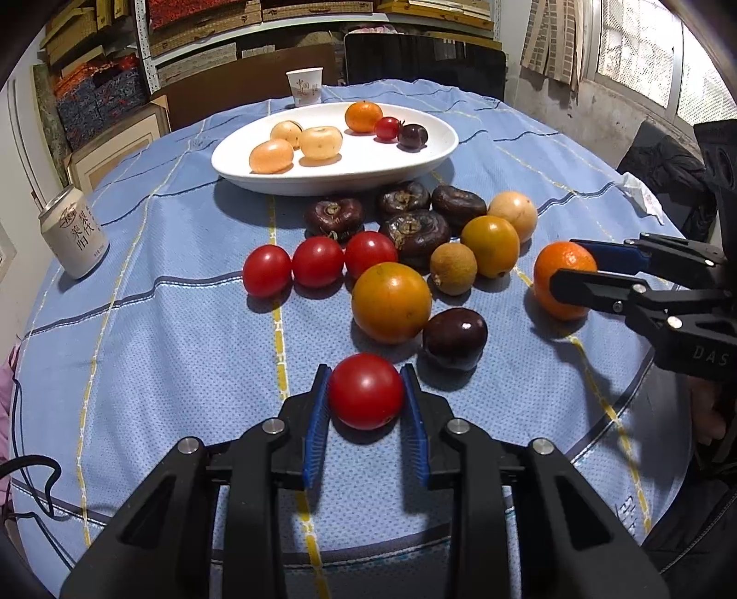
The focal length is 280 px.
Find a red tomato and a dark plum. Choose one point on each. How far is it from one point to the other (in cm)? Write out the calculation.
Red tomato: at (365, 390), depth ≈ 10.0 cm
Dark plum: at (455, 333), depth ≈ 11.3 cm
Gap across the image ≈ 4.2 cm
Depth gap = 11.3 − 10.0 = 1.3 cm
Total distance = √(gap across the image² + depth gap²) = √(4.2² + 1.3²) = 4.4 cm
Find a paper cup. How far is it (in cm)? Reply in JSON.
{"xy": [305, 86], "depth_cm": 42.1}
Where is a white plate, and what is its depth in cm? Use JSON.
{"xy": [429, 159], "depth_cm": 19.4}
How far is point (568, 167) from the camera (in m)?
0.284
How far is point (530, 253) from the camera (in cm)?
18.1
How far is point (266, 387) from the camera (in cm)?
12.8
